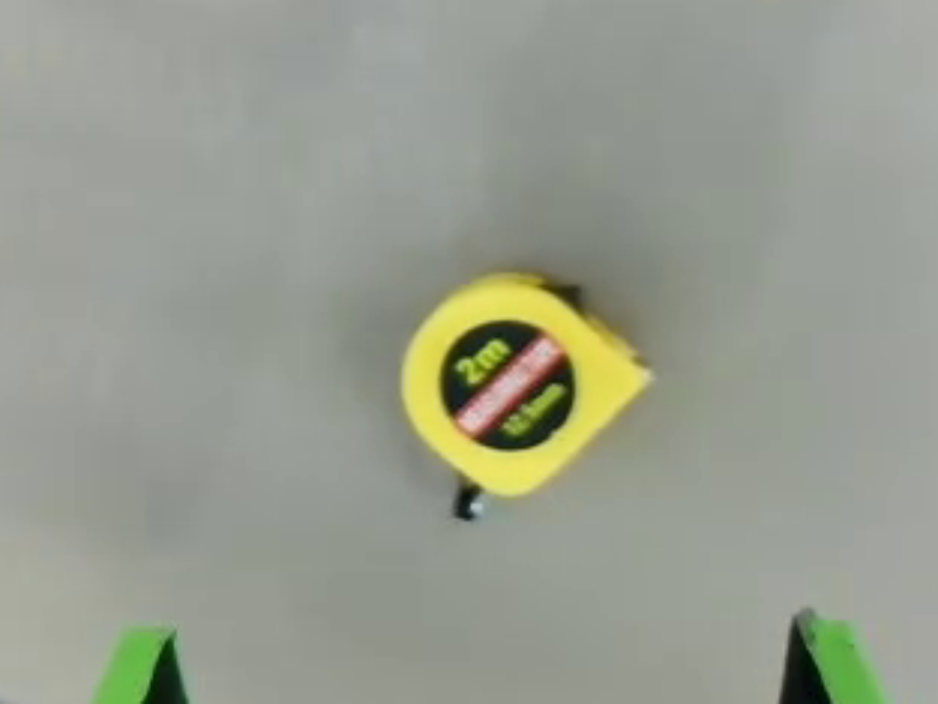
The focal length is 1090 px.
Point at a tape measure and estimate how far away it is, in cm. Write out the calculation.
Pixel: (513, 375)
Endpoints: (434, 310), (569, 459)
Apparent span = √((569 - 434)² + (459 - 310)²) = 201 px
True span ≈ 5.7 cm
Depth = focal length · true span / apparent span = 1090 · 5.7 / 201 = 30.9 cm
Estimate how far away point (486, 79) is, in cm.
30.4
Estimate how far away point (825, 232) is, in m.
0.307
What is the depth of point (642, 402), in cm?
32.7
